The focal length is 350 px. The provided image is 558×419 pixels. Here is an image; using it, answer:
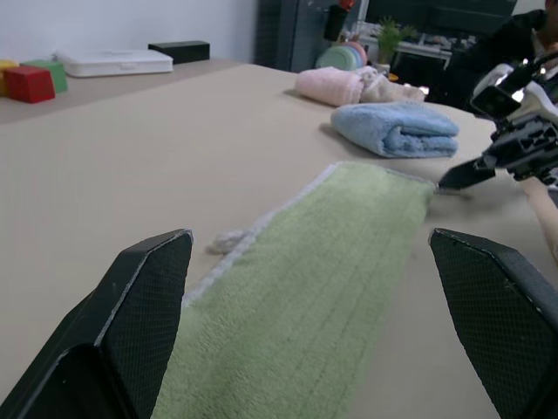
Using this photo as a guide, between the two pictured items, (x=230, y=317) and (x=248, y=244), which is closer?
(x=230, y=317)

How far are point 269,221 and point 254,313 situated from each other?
0.097 metres

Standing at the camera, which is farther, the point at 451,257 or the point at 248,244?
the point at 248,244

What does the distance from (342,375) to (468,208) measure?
25.5cm

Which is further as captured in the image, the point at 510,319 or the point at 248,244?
the point at 248,244

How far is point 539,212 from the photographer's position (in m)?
0.356

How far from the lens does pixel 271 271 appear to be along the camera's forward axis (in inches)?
8.56

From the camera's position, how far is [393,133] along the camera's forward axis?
1.392 ft

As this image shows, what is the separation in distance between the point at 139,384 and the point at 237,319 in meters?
0.118

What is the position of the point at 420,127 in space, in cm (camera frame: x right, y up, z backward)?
(18.3, 11.3, -44.2)

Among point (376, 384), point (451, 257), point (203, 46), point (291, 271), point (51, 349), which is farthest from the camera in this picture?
point (203, 46)

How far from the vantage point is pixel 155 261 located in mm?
76

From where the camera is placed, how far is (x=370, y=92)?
61.2cm

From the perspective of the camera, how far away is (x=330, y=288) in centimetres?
21.4

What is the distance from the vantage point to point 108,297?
0.203 ft

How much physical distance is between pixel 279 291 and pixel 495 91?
0.800ft

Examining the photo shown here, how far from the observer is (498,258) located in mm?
71

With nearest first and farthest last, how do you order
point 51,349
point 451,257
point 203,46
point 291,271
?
point 51,349
point 451,257
point 291,271
point 203,46

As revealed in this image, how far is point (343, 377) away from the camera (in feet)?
0.544

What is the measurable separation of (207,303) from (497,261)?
0.150m

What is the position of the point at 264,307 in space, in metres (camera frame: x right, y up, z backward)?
(-0.009, -0.052, -0.190)

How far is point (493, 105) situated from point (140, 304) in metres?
0.324

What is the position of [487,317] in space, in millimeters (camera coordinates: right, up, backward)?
(45, -22, -74)
